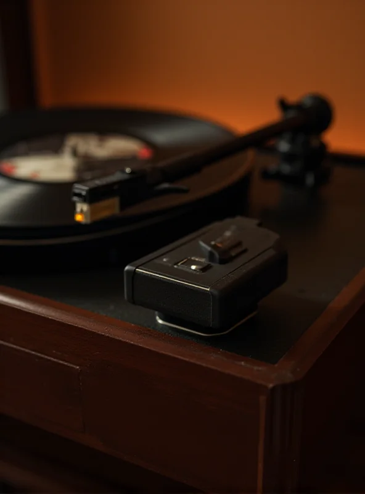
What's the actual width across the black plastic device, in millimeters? It's about 54 mm across.
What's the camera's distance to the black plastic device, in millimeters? Depth: 549 mm.
